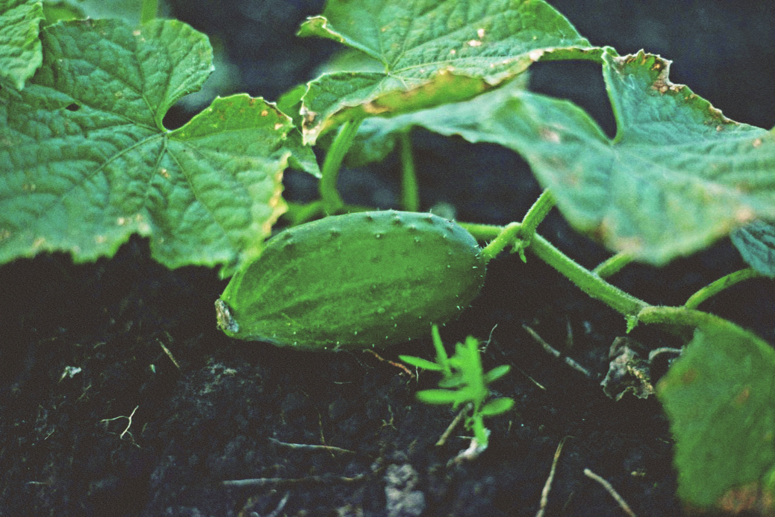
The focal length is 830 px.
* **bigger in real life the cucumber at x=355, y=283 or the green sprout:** the cucumber
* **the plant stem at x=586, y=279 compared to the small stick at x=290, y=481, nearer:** the small stick
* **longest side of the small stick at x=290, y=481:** 2 inches
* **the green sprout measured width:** 1 inch
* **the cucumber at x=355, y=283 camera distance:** 11 inches
